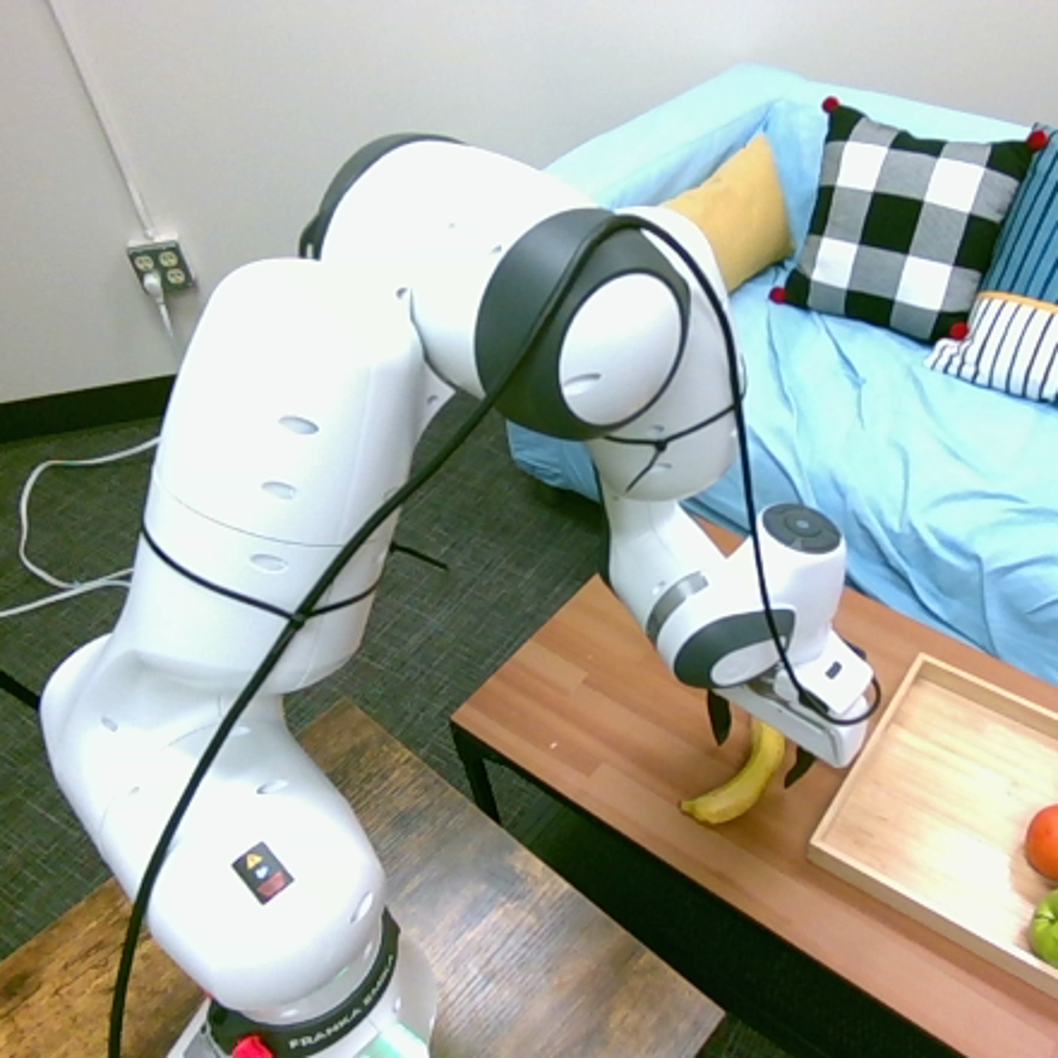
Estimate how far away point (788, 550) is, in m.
0.785
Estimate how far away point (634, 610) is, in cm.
83.7
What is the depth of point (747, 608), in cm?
78.1
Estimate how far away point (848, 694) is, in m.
0.875
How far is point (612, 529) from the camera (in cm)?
81.9
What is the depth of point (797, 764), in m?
0.988
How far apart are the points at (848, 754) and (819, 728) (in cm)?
3.6
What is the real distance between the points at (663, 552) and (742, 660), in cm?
11.5
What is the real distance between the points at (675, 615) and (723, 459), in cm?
21.0
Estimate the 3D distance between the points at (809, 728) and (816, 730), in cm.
0.8
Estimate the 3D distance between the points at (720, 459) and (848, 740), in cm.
38.9
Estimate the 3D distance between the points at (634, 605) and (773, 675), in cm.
15.1
